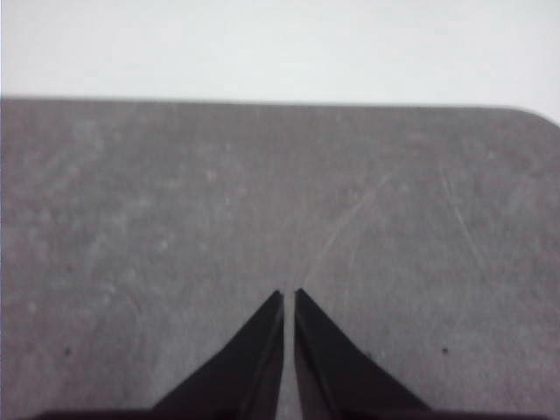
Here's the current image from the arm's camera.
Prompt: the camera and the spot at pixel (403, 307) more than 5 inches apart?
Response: yes

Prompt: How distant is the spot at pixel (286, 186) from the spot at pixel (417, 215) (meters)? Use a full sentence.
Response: The real-world distance between the spot at pixel (417, 215) and the spot at pixel (286, 186) is approximately 0.148 meters.

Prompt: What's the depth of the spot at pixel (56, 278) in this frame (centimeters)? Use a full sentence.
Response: From the viewpoint of this photo, the spot at pixel (56, 278) is 31.2 centimeters away.

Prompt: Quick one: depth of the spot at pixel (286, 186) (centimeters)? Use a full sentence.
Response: The spot at pixel (286, 186) appears at a camera distance of 45.6 centimeters.

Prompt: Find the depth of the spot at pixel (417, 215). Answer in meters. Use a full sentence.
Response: Seen from the camera, the spot at pixel (417, 215) lies at a depth of 0.422 meters.

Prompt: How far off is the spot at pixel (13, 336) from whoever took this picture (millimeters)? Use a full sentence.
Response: The depth of the spot at pixel (13, 336) is 264 millimeters.

